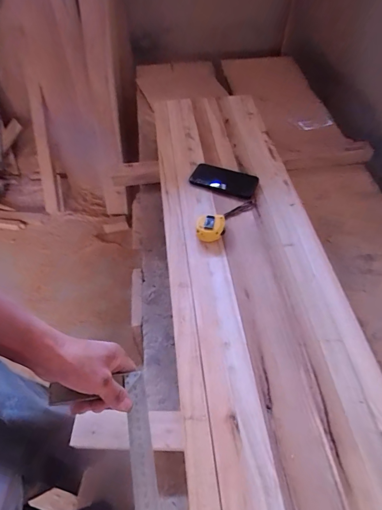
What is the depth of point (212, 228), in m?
0.645
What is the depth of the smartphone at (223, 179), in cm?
79.4
